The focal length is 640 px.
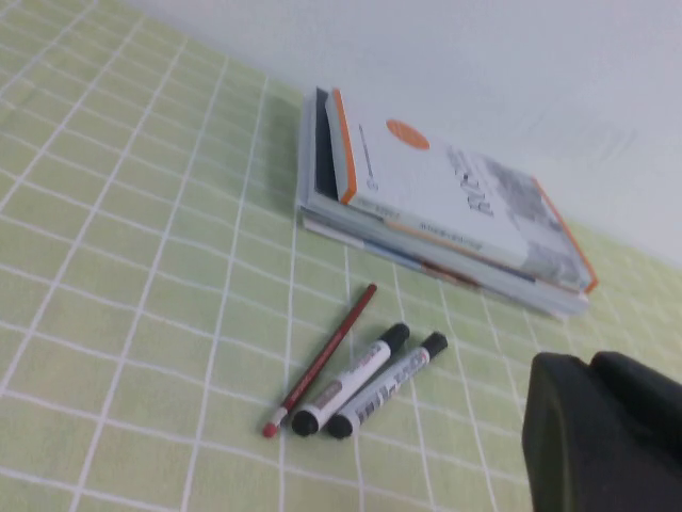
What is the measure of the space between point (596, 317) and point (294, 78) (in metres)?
0.420

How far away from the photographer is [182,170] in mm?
511

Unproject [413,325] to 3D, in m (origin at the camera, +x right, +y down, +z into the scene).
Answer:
(0.062, 0.047, 0.501)

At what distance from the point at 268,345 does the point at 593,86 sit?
0.548 m

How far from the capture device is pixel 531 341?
0.568 metres

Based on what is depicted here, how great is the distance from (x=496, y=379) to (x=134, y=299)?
277 millimetres

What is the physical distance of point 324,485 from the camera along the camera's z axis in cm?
34.9

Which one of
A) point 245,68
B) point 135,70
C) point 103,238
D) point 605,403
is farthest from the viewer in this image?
point 245,68

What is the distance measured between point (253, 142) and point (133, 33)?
0.581 feet

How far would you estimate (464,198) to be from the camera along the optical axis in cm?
58.6

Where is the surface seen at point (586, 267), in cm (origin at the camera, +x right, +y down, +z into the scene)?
(23.3, 0.2, 60.0)

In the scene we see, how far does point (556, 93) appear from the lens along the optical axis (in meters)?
0.757

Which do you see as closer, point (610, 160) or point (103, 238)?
point (103, 238)

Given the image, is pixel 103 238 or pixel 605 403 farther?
pixel 103 238

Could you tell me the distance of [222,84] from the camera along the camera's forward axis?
65.9 centimetres

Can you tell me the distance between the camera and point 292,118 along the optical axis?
26.63 inches

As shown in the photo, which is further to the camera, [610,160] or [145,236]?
[610,160]

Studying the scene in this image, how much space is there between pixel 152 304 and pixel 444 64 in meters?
0.488

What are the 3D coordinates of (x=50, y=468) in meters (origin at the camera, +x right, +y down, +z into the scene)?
(-0.126, 0.090, 0.289)

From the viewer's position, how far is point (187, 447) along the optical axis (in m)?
0.328

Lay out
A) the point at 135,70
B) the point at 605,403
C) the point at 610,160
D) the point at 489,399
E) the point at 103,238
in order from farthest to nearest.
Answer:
the point at 610,160
the point at 135,70
the point at 489,399
the point at 103,238
the point at 605,403

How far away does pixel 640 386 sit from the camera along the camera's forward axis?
10.1 centimetres

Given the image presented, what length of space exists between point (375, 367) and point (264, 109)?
1.135 ft
